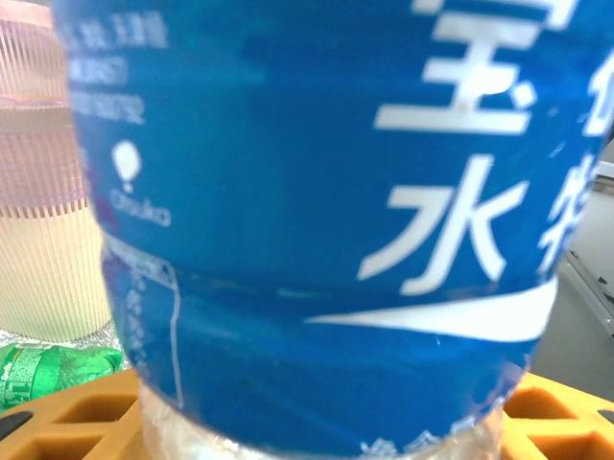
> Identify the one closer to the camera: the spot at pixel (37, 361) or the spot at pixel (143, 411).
The spot at pixel (143, 411).
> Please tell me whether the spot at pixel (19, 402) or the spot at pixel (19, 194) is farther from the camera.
The spot at pixel (19, 402).
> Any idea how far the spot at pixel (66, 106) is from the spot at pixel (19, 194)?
About 8.4cm.
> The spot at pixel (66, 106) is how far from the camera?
About 27.2cm.
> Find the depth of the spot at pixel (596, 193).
About 83.3cm.
